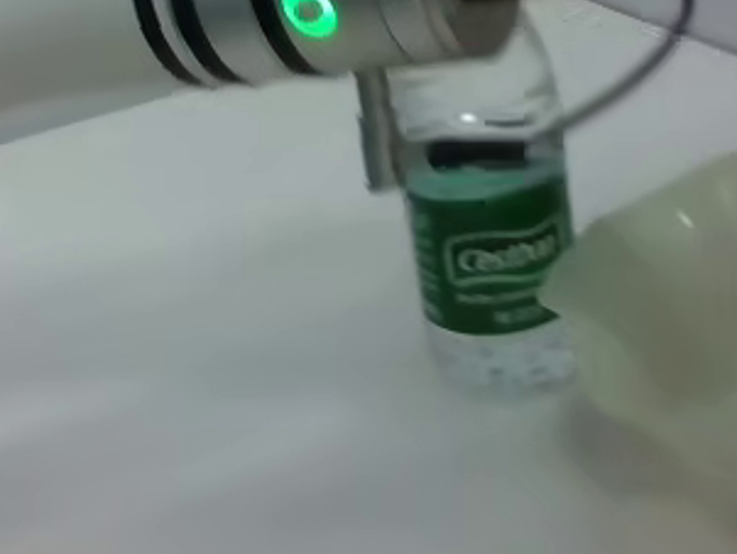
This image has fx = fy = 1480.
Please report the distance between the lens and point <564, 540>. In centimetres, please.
46.8
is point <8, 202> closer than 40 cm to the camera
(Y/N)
N
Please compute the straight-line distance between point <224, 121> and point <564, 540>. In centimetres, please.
45.7
